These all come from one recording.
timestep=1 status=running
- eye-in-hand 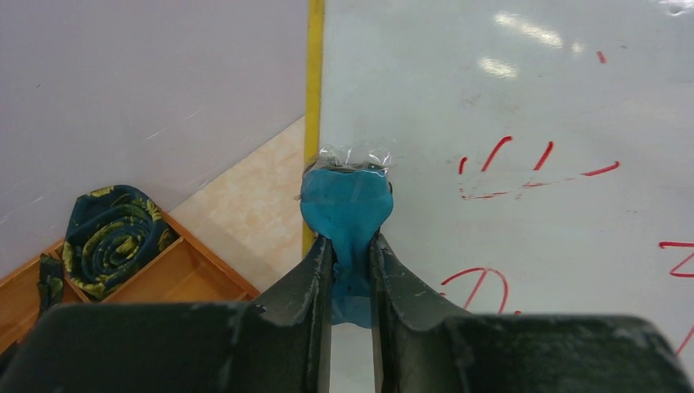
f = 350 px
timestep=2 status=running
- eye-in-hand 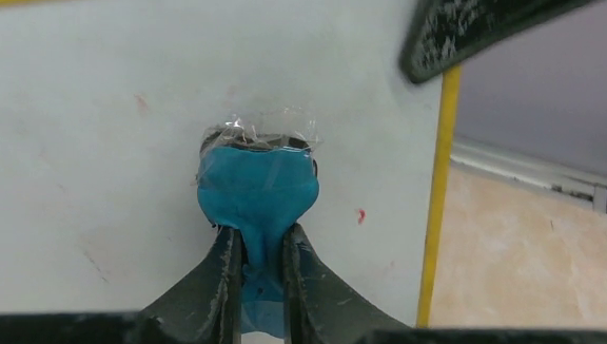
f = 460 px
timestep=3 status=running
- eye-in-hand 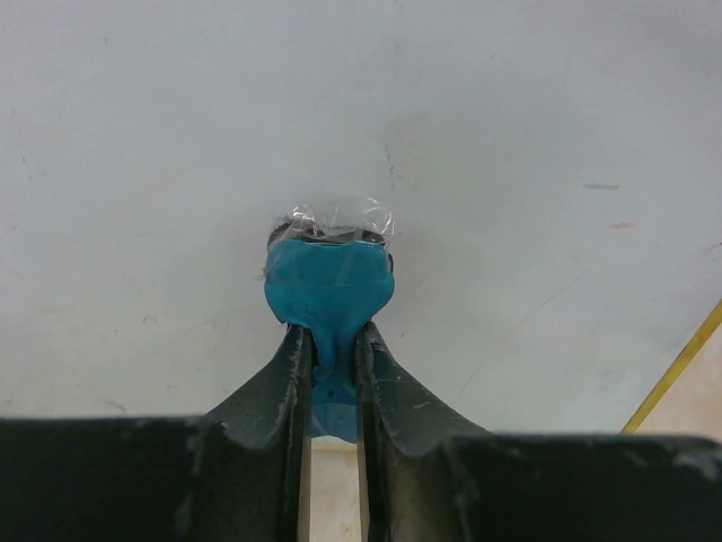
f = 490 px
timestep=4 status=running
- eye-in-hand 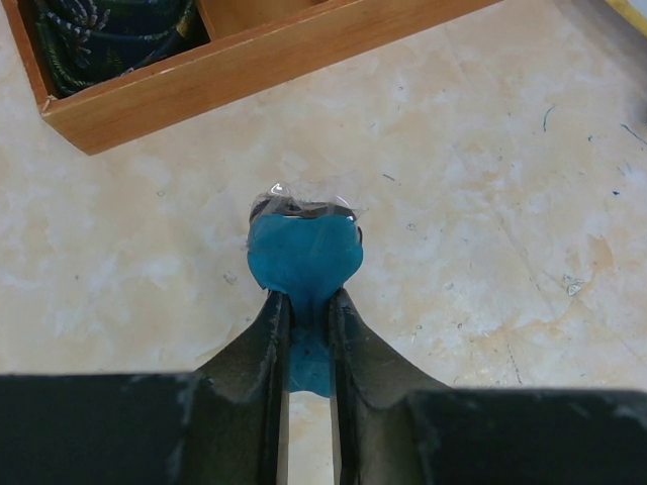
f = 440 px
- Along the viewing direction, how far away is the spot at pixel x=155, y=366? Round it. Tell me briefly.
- Looks like 9 in.
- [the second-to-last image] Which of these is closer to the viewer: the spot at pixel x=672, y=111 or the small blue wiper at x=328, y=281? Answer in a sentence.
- That would be the small blue wiper at x=328, y=281.
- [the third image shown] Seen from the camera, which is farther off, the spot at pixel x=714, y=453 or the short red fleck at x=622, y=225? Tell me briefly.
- the short red fleck at x=622, y=225
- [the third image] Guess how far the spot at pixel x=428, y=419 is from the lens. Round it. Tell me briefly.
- 3 in.
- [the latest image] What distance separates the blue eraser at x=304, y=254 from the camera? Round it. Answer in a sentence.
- It's about 5 in away.
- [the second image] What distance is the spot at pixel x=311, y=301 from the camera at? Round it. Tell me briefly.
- Roughly 4 in.
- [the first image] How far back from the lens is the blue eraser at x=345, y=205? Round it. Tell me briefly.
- Estimated at 5 in.
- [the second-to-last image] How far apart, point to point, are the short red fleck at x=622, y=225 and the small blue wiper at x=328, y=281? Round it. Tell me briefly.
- About 5 in, straight-line.
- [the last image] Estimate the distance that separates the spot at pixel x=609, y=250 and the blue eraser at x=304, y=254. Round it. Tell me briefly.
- Approximately 8 in.
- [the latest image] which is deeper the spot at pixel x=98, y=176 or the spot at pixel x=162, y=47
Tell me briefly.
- Probably the spot at pixel x=98, y=176.
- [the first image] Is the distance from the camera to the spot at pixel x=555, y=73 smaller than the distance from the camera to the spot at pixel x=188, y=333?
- No.
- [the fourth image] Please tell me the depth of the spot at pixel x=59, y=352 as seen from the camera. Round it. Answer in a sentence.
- I'd say 9 in.
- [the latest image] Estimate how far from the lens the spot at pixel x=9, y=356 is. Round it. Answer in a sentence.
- It's about 9 in away.
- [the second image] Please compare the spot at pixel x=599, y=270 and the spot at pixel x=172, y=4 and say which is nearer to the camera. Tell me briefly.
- The spot at pixel x=172, y=4, I think.
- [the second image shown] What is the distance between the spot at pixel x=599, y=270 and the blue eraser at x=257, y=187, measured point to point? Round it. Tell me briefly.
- Just about 13 in.
